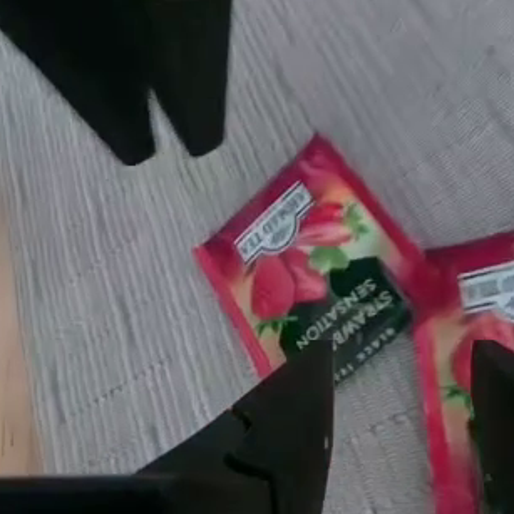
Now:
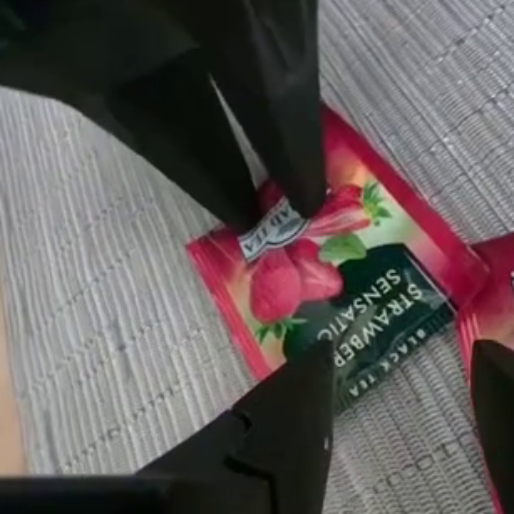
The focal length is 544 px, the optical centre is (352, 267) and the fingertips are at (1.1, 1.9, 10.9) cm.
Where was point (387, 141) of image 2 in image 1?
[369, 166]
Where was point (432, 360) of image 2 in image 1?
[396, 351]
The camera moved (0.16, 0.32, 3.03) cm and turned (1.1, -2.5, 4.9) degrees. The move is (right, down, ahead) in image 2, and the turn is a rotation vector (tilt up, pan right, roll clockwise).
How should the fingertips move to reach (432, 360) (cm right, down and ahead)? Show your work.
In image 1: (396, 351)
Lens distortion: small
With the camera's turn undone = (396, 351) rotated by (-1.1, 2.5, -4.9) degrees = (428, 357)
Disparity in x = 428 − 432 = -4 px, too small to triangulate
Estimated depth ≈ 13.0 cm
Right of the camera = (x − centre x) × depth ÷ focal length = (432 − 352) × 13.0 ÷ 544 = 1.9 cm
Down from the camera = (y − centre y) × depth ÷ focal length = (360 − 267) × 13.0 ÷ 544 = 2.2 cm
Offset = (right, down, depth) − fingertips = (1.9, 2.2, 13.0) − (1.1, 1.9, 10.9) = (0.8, 0.3, 2.1) cm
Would the fingertips close on that exact spot? no
